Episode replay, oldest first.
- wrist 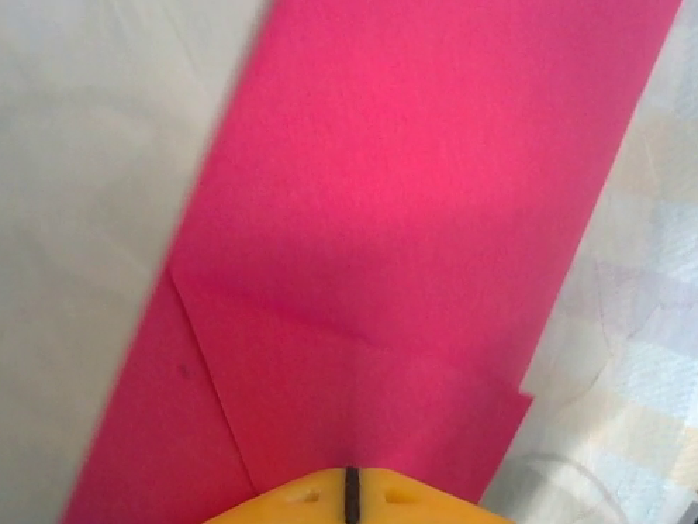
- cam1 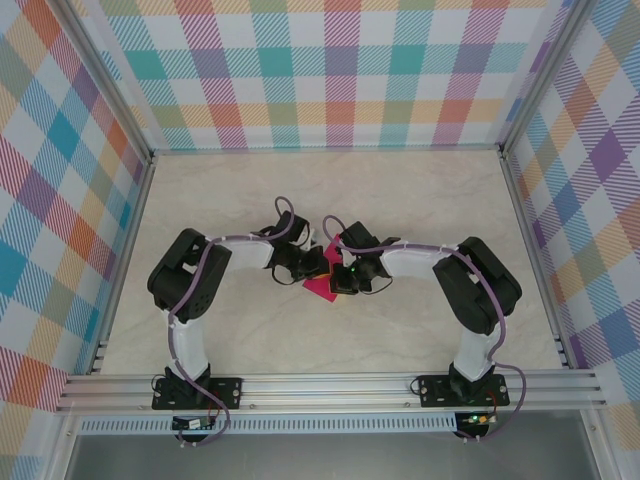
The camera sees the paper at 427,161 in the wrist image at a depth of 9 cm.
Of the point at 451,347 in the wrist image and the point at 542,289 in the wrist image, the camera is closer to the point at 451,347 in the wrist image.
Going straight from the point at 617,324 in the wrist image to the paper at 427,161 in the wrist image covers 11 cm.
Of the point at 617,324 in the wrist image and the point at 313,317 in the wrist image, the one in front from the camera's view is the point at 313,317 in the wrist image.
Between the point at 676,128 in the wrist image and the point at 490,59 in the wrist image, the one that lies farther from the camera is the point at 676,128 in the wrist image.
